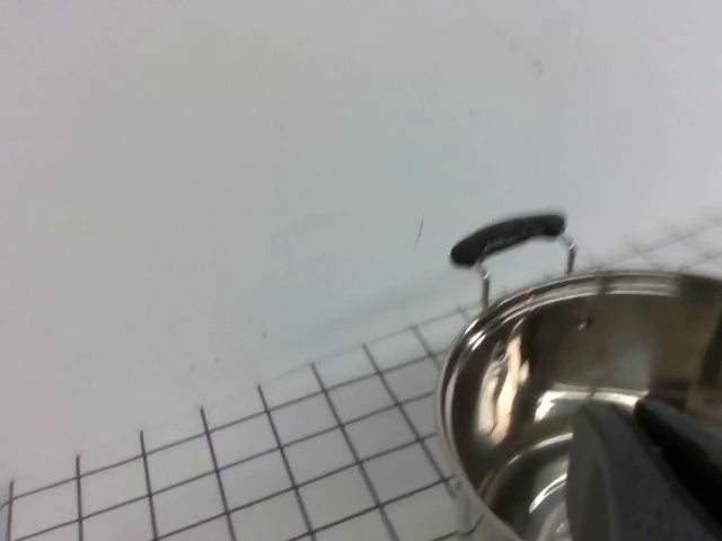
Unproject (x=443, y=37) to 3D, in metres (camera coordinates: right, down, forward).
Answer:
(0.063, -0.174, 0.493)

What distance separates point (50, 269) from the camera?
45.0 centimetres

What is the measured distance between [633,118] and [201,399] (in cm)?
45.5

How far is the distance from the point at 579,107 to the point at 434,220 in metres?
0.158

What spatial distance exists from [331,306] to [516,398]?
18.0 cm

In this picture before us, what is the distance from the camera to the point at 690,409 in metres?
0.438

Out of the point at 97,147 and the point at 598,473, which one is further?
the point at 97,147

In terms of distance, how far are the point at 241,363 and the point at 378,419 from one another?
12.1 centimetres

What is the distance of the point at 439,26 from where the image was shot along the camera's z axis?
1.594ft

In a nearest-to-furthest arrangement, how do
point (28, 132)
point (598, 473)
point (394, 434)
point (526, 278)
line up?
1. point (598, 473)
2. point (28, 132)
3. point (394, 434)
4. point (526, 278)

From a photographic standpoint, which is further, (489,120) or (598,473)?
(489,120)

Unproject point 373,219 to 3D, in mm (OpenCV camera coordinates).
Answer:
(14, -49, 545)

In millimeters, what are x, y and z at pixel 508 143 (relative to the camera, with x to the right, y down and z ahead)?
(126, -114, 569)

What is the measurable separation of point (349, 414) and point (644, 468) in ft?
1.521

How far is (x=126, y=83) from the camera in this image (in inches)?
16.25

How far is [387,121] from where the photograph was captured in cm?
50.5

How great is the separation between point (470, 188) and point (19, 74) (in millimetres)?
346

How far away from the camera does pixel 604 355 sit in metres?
0.460

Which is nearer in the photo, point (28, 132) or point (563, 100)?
point (28, 132)

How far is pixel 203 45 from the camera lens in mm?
422

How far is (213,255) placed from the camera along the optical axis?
0.497 metres

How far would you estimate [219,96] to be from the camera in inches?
17.31

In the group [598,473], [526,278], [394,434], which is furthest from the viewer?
[526,278]
